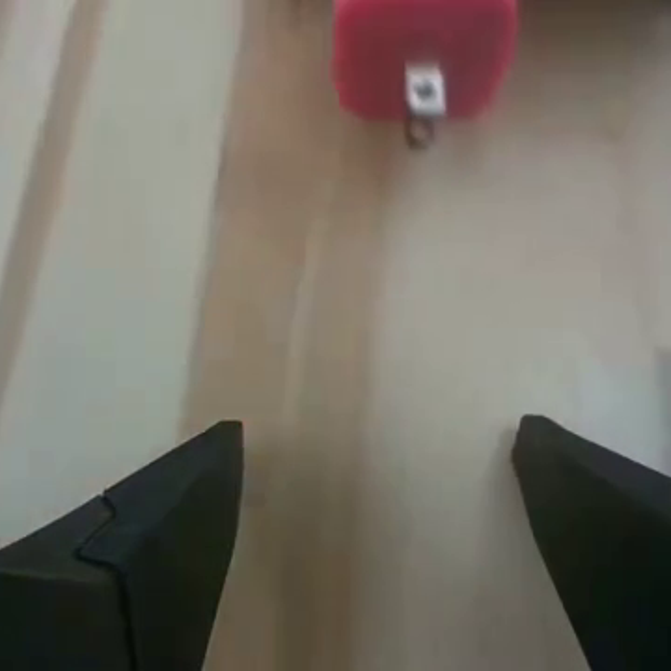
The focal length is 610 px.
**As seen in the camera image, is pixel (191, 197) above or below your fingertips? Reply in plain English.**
Pixel (191, 197) appears above the fingertips in the camera image.

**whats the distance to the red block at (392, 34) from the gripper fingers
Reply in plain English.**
From the end effector fingertips to the red block at (392, 34) it is 69 mm.

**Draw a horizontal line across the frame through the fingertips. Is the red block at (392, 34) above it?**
Yes.

